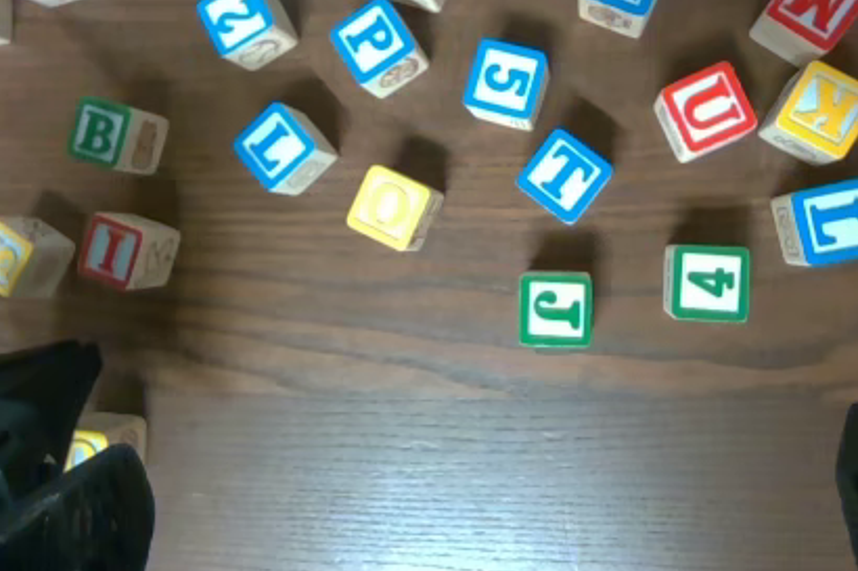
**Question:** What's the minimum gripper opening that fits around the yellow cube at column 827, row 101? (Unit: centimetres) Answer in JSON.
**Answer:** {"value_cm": 3.3}

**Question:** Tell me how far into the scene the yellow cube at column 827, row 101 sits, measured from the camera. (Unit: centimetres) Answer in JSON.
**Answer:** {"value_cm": 27.0}

